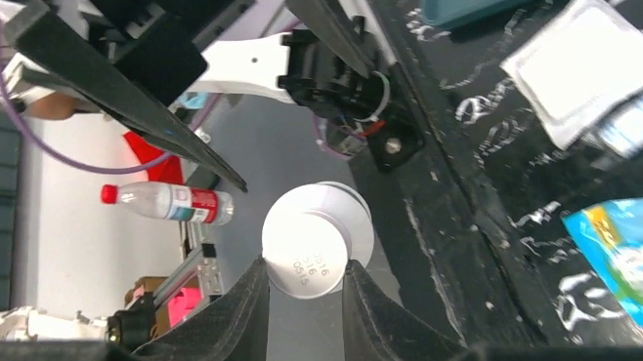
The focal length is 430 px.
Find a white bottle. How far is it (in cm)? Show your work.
Location: (157, 200)
Endpoints: (101, 194), (233, 208)
Size in the image = √((233 − 101)² + (208 − 194)²) = 133 px
Real size ≈ 22.6 cm
Depth = focal length × real size ÷ size in the image = 430 × 22.6 ÷ 133 = 73.1 cm
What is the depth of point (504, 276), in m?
0.405
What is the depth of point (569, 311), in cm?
35.6
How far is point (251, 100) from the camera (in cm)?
79.7
